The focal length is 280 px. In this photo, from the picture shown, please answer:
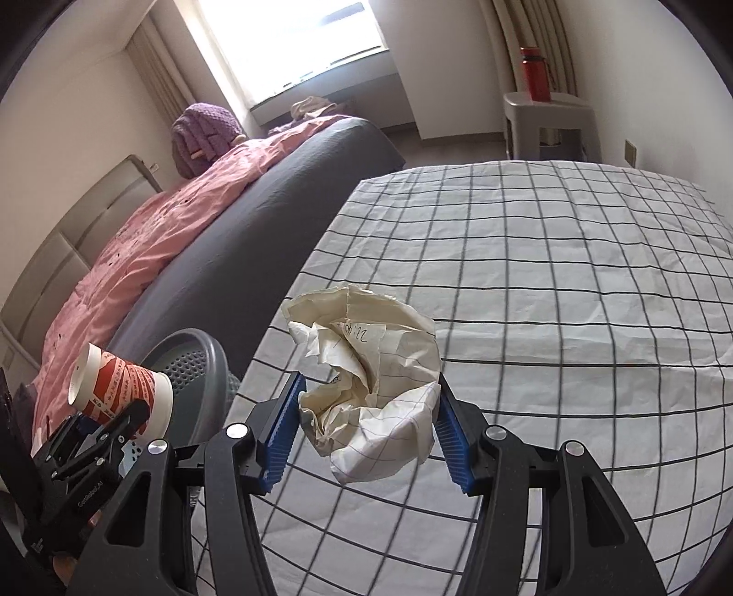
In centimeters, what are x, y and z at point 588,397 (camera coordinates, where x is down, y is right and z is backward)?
(6.4, 15.7, -14.6)

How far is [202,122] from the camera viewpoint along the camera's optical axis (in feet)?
4.240

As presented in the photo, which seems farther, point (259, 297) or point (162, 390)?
point (259, 297)

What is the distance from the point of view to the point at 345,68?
150.5cm

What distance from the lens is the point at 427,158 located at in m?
1.500

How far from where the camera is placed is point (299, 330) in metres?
0.123

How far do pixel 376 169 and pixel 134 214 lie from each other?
1944 mm

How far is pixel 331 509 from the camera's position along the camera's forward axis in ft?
0.536

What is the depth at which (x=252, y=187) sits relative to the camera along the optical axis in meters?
0.644

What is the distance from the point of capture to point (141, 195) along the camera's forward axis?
1653mm

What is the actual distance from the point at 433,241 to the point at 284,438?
27.7 centimetres

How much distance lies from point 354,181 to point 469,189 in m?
0.560

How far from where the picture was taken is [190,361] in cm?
38.3

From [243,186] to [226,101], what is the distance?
2013 mm

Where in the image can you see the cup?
(120, 390)

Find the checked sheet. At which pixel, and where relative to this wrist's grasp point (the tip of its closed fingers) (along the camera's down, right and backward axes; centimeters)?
[550,298], offset (-4.4, 15.8, -7.8)

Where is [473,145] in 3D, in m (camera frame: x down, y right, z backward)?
(-1.022, 0.677, -1.476)

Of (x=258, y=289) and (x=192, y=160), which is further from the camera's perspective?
(x=192, y=160)

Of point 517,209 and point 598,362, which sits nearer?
point 598,362
